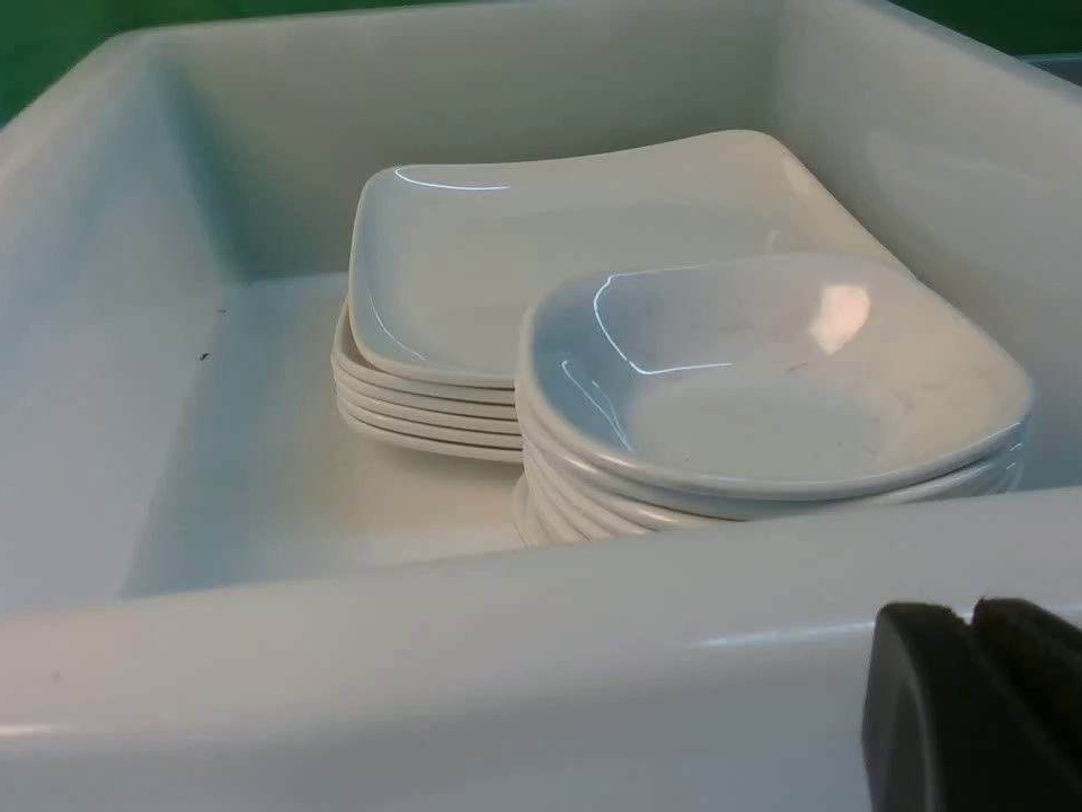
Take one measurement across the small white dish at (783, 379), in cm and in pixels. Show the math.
True span ≈ 12.4 cm
Opposite edges: (520, 377), (1027, 377)
Apparent span = 1027 - 520 = 507 px
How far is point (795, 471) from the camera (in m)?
0.255
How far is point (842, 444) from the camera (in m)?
0.264
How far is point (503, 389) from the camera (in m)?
0.379
